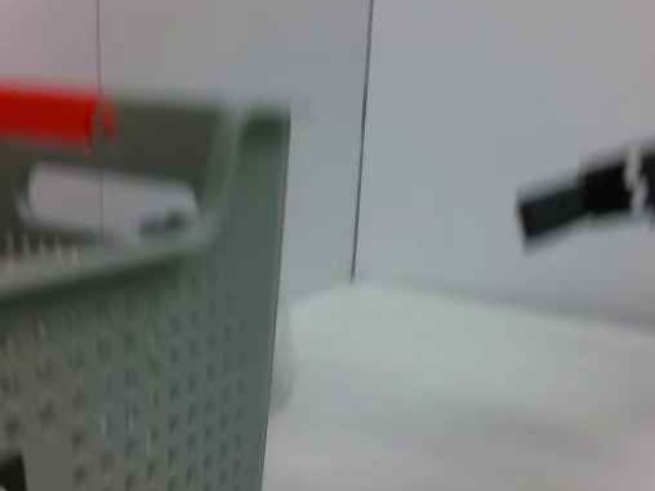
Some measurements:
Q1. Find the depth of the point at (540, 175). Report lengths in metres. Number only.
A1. 0.800

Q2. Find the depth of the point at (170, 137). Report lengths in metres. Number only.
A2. 0.346

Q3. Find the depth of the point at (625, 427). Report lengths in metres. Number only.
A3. 0.531

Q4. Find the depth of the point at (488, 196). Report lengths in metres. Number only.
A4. 0.826

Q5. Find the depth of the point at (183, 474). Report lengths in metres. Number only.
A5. 0.252

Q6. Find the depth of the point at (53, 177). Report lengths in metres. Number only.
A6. 0.517

